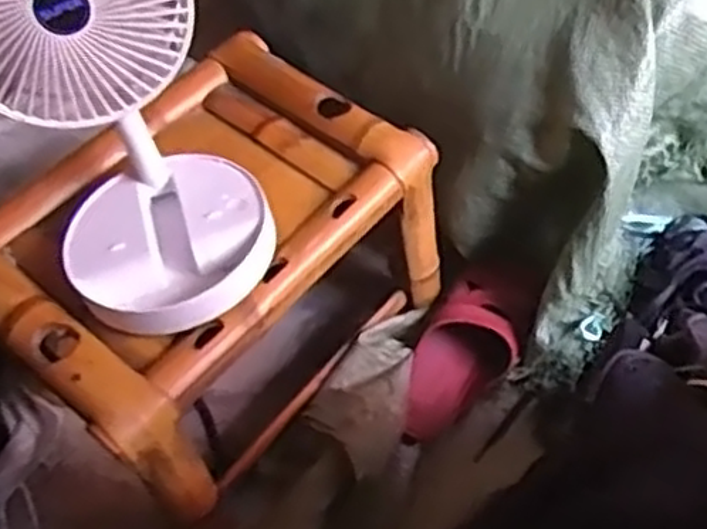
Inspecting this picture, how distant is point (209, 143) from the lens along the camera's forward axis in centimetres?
84.6

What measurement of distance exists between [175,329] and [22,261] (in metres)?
0.18

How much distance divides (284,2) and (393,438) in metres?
0.52

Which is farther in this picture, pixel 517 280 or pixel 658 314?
pixel 517 280

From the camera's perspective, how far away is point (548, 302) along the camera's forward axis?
853 millimetres

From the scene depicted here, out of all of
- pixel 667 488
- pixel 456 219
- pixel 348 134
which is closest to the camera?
pixel 667 488

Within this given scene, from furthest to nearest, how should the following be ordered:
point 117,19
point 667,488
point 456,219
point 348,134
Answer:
point 456,219 → point 348,134 → point 117,19 → point 667,488

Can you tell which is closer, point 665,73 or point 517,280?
point 665,73

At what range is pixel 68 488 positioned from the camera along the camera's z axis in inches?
35.04

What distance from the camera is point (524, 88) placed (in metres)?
0.77

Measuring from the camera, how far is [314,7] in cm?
97.5

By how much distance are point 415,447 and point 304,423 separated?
0.401 feet

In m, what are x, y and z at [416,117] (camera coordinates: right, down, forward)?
(0.063, -0.146, 0.864)

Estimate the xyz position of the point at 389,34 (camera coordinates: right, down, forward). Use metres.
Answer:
(0.038, -0.239, 0.905)

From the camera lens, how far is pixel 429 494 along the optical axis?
0.86 m

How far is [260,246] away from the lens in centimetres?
70.7

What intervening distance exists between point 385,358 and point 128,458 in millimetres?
297

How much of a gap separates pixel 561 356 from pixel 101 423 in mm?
436

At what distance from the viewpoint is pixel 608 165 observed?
72.9 cm

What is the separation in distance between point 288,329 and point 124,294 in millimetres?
285

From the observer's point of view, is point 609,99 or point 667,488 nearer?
point 667,488

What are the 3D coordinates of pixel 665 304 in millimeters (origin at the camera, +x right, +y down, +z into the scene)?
(292, 37, 807)

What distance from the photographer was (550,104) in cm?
75.5
